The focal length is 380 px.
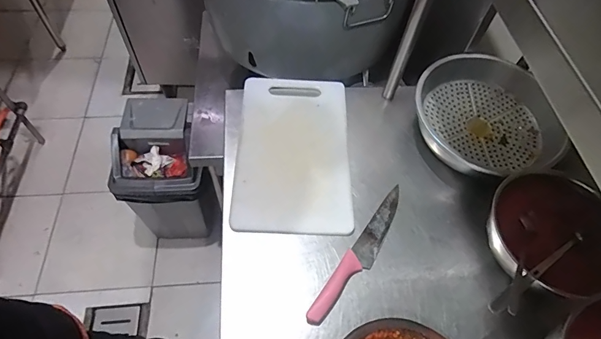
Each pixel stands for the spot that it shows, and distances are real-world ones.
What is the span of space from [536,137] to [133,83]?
161.5 cm

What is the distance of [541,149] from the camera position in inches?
26.20

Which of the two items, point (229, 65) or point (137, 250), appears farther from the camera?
point (137, 250)

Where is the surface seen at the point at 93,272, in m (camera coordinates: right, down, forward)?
(-0.747, 0.373, 1.367)

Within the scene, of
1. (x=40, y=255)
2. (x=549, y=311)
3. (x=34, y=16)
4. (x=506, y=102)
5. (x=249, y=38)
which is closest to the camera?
(x=549, y=311)

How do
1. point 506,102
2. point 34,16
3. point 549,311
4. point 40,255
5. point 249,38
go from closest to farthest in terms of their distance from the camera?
point 549,311, point 506,102, point 249,38, point 40,255, point 34,16

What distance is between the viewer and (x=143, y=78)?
5.516 ft

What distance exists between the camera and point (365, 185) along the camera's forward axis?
639 mm

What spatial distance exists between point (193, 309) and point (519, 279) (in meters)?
1.06

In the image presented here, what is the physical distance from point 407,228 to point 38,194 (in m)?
1.47

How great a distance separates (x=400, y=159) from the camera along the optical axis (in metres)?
0.69

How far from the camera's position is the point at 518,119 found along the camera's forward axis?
2.307 feet

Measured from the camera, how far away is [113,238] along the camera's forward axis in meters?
1.37

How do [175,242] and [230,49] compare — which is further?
[175,242]

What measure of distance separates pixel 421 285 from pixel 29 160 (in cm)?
164.1

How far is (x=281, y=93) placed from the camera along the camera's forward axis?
73.8cm

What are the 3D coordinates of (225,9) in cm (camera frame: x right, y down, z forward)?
(-19.1, -40.7, 96.3)

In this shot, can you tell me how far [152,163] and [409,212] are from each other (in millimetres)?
769

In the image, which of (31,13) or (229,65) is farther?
(31,13)

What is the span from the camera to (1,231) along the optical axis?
1.42 meters

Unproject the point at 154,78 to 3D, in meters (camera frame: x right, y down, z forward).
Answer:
(-0.657, -0.411, 1.708)

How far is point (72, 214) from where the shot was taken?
4.529 ft

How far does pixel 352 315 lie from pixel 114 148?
856 mm
